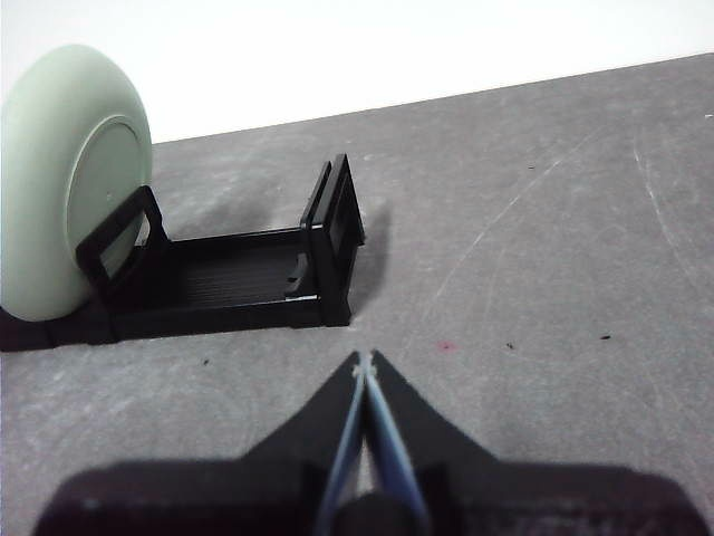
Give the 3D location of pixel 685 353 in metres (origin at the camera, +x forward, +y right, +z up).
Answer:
(0.270, 0.171, -0.047)

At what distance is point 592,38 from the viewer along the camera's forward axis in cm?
69.4

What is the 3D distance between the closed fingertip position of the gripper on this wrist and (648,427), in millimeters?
176

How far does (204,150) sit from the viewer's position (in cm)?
73.9

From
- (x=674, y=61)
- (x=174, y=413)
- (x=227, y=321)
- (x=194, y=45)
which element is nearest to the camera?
(x=174, y=413)

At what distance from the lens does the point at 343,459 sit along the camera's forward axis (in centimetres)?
9.0

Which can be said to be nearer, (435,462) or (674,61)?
(435,462)

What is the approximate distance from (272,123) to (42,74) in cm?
51.7

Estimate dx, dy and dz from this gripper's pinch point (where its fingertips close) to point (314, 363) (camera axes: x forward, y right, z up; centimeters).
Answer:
(18.4, -3.3, -3.6)

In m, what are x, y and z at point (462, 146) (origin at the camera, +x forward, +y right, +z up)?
(0.568, 0.109, 0.135)

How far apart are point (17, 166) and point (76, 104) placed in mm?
56

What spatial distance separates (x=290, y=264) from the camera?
0.415 metres

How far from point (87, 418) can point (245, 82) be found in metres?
0.587

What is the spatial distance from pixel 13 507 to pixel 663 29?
84.8 centimetres

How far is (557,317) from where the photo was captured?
31.0 centimetres

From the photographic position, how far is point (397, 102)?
76.3cm

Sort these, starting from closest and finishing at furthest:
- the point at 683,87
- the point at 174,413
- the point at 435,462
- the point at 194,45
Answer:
1. the point at 435,462
2. the point at 174,413
3. the point at 683,87
4. the point at 194,45

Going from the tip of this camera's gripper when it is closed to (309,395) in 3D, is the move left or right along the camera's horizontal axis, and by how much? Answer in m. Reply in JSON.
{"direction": "left", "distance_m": 0.033}

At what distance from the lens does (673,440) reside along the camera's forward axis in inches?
9.07

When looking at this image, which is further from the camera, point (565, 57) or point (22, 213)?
point (565, 57)

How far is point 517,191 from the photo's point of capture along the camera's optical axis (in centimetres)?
45.6

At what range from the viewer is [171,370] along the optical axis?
337 mm

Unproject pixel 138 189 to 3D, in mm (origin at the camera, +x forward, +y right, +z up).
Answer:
(414, -186, 63)

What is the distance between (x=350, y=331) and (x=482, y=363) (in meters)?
0.092

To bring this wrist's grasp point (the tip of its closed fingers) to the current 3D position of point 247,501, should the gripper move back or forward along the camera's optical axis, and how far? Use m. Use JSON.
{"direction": "back", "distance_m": 0.081}

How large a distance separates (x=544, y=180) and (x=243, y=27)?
50.4 centimetres

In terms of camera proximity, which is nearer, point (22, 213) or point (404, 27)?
point (22, 213)
